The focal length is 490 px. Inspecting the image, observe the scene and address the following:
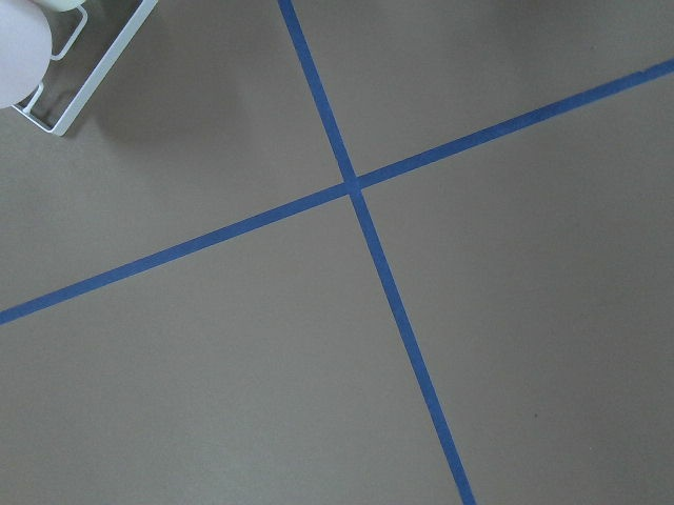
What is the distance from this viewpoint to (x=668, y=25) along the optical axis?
36.1 cm

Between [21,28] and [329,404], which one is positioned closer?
[21,28]

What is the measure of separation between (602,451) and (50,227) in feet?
1.54

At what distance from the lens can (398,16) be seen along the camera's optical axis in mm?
370

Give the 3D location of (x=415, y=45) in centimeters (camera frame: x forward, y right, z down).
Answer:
(37.1, 5.9, -15.9)

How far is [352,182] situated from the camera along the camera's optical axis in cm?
37.8

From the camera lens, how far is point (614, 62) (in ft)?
1.20

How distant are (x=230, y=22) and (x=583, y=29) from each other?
26.7cm

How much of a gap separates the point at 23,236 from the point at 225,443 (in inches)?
9.16

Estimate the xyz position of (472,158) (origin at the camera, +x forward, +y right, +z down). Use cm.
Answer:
(37.3, 10.2, -7.4)

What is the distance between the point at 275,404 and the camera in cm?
38.9

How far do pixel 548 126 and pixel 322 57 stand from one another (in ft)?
0.59

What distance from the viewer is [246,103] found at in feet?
1.24

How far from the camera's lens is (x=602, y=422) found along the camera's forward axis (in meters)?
0.38

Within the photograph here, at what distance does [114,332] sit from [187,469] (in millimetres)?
125

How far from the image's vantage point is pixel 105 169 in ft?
1.27

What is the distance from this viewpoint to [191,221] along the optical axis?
1.265 feet

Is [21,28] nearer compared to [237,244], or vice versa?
[21,28]

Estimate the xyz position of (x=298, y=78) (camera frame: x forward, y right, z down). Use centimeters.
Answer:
(37.6, -3.0, -13.6)

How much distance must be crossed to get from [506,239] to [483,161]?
0.202ft
